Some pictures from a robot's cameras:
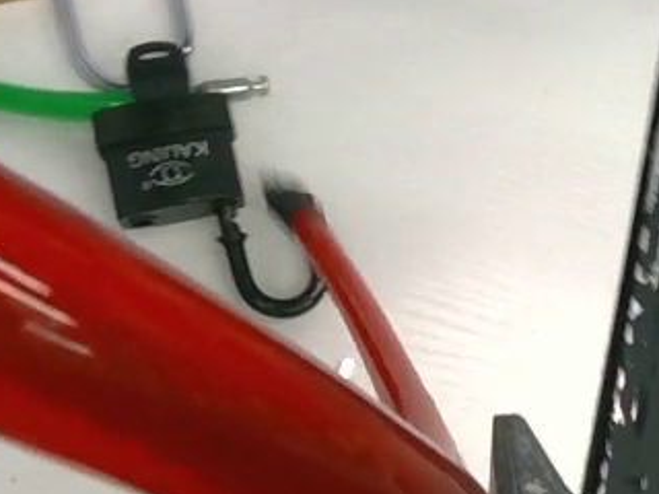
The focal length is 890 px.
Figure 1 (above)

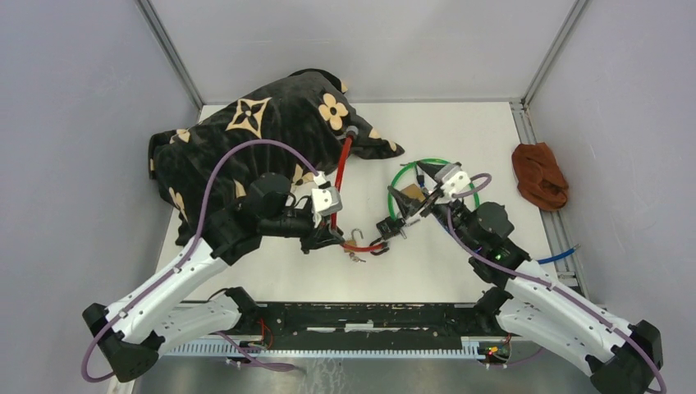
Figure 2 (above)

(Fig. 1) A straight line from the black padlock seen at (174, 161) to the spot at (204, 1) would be 0.09 m long.
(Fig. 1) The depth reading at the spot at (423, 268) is 0.39 m.
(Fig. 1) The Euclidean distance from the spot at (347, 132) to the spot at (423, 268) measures 0.07 m.
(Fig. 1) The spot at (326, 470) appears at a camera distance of 0.07 m.
